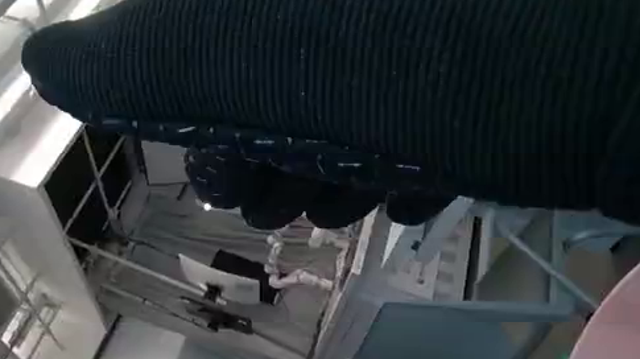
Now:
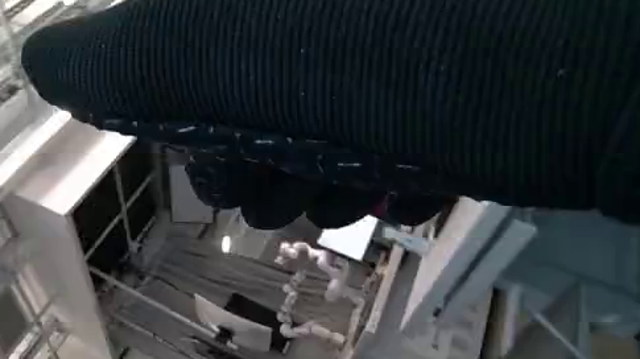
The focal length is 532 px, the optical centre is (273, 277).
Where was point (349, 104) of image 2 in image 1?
on the gripper
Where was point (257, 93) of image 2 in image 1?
on the gripper
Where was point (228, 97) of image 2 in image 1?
on the gripper
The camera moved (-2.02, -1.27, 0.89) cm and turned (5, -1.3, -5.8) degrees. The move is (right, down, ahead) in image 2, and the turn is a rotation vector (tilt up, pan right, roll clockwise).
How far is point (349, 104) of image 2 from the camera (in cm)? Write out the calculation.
Same point in image 1: it moves with the camera, so can't triangulate
Estimated depth ≈ 6.8 cm
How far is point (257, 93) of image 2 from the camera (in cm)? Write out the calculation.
Same point in image 1: it moves with the camera, so can't triangulate
Estimated depth ≈ 7.1 cm
